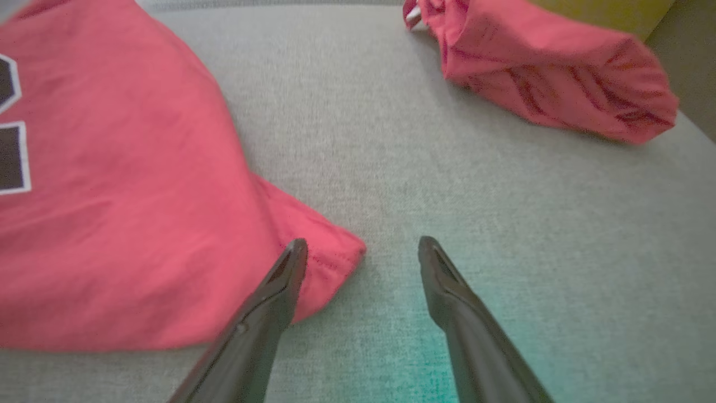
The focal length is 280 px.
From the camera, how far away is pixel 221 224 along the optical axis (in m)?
0.116

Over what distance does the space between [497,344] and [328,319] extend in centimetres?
6.5

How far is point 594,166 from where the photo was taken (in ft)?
0.530

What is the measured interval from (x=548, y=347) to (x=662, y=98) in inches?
6.59

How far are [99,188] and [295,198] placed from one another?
9.1 cm

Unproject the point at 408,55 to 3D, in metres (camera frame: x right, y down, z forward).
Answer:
(0.039, -0.134, 0.216)

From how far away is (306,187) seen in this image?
0.461ft

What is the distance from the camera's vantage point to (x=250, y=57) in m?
0.203

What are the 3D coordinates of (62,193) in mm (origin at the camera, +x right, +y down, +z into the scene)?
(-135, -14, 120)

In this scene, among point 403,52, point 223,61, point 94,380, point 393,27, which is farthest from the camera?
point 393,27

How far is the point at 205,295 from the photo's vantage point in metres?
0.105

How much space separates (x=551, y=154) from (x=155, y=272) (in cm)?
21.3

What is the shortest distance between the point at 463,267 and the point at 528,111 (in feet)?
0.393

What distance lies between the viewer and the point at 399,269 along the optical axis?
0.122 m

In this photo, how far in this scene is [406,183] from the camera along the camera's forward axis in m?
0.146

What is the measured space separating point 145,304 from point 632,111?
10.92 inches

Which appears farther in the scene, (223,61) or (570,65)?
(223,61)

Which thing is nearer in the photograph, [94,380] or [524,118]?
[94,380]

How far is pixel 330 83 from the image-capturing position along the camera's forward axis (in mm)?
188

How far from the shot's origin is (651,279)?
124 mm

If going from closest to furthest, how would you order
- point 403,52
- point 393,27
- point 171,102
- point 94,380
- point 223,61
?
point 94,380 → point 171,102 → point 223,61 → point 403,52 → point 393,27

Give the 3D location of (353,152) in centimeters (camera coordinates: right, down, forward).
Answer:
(-0.3, -4.0, 15.5)

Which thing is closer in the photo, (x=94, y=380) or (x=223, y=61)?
(x=94, y=380)
